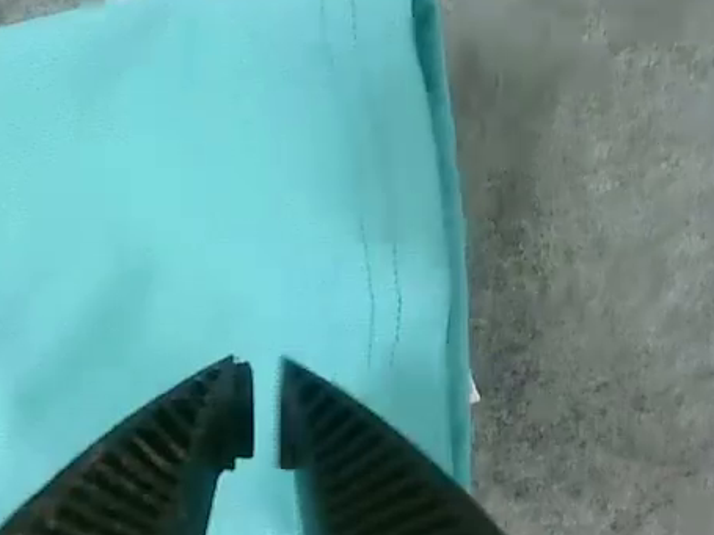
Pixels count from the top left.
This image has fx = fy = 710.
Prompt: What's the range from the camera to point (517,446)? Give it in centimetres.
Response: 23.1 cm.

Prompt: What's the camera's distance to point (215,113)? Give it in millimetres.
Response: 160 mm.

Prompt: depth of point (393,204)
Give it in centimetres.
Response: 15.9 cm.

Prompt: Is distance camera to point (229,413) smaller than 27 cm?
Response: Yes.

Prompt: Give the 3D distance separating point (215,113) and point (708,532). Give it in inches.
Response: 8.1 in.

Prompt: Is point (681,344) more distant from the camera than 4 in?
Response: Yes.

